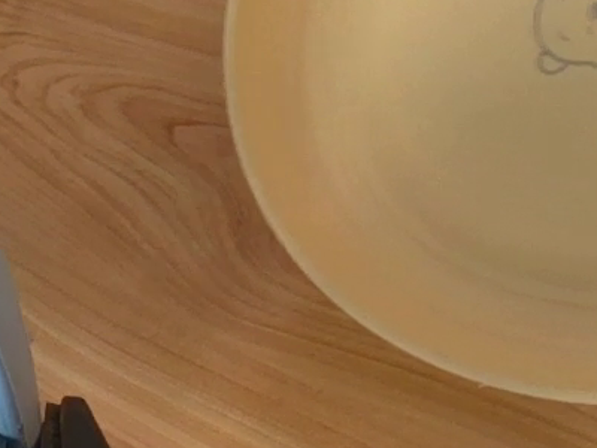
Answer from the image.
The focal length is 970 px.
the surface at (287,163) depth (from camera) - 293 millimetres
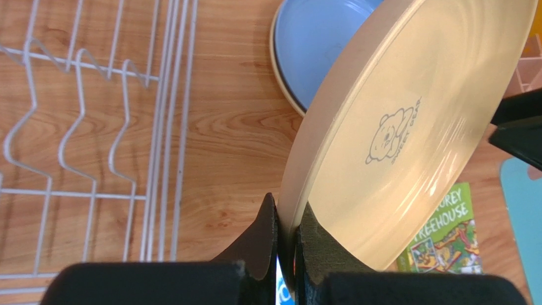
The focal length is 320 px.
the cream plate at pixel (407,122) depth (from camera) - 175 millimetres
